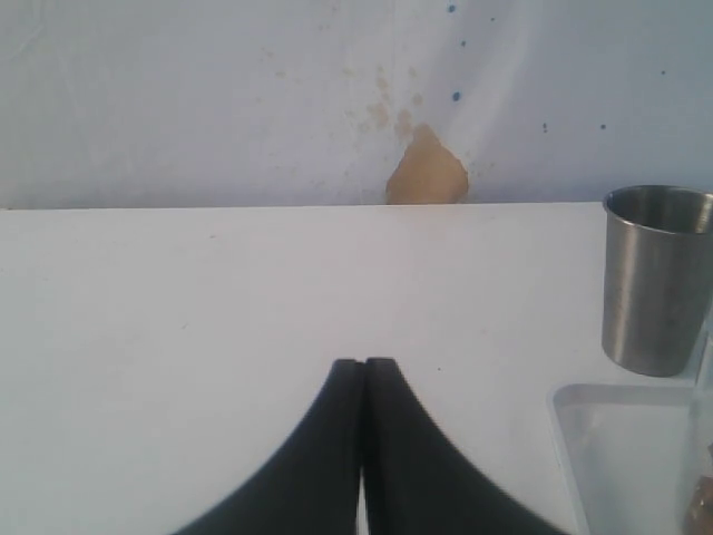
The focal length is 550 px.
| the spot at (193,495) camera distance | 0.33 m |
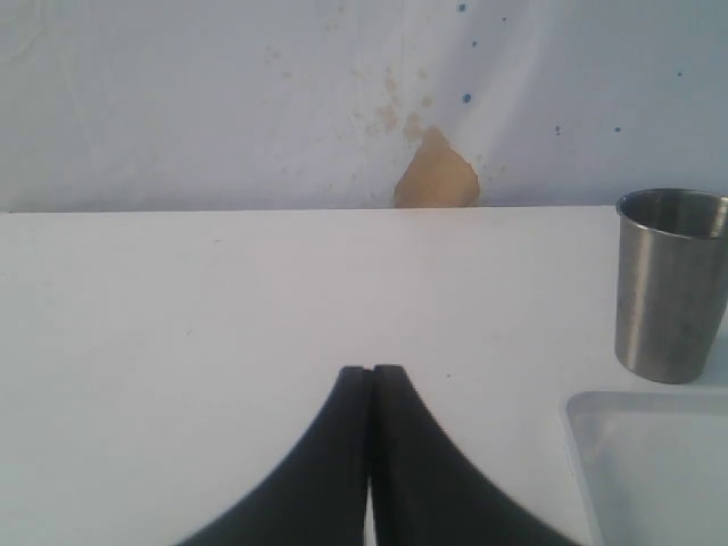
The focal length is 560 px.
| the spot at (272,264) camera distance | 0.61 m |
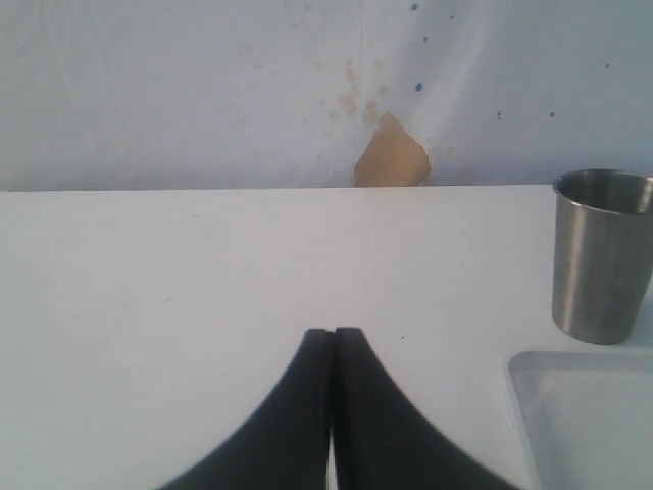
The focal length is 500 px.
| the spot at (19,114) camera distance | 0.74 m |
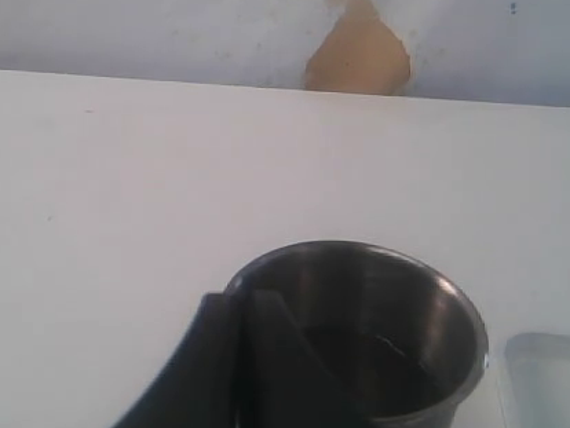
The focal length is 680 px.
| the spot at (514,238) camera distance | 0.50 m |
